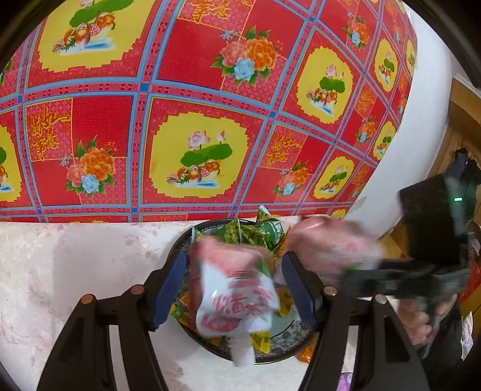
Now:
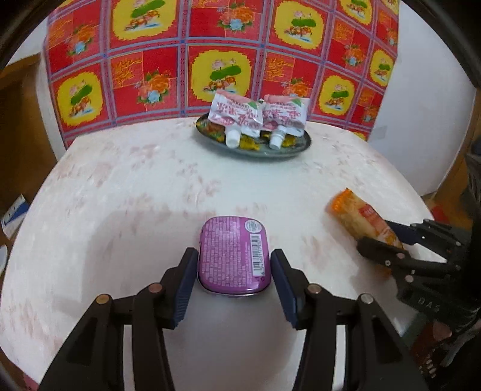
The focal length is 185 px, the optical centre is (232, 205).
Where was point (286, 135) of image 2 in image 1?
hidden
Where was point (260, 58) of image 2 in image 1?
[264, 134]
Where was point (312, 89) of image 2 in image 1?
[313, 174]
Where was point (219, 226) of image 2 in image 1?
out of view
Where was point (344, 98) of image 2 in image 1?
[341, 180]
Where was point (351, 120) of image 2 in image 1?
[338, 199]
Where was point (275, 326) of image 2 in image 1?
out of view
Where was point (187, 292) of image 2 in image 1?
on the gripper
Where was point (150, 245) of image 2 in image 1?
out of view
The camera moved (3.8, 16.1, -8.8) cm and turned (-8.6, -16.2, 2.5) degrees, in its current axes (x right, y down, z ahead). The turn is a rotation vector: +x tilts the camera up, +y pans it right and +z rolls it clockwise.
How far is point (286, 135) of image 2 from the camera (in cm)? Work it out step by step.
Match in image 1: hidden, so can't triangulate
Depth ~ 24.1 cm
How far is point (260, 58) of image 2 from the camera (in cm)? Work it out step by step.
Match in image 1: (264, 134)
Lens distortion: too large to triangulate
Depth ~ 27.0 cm
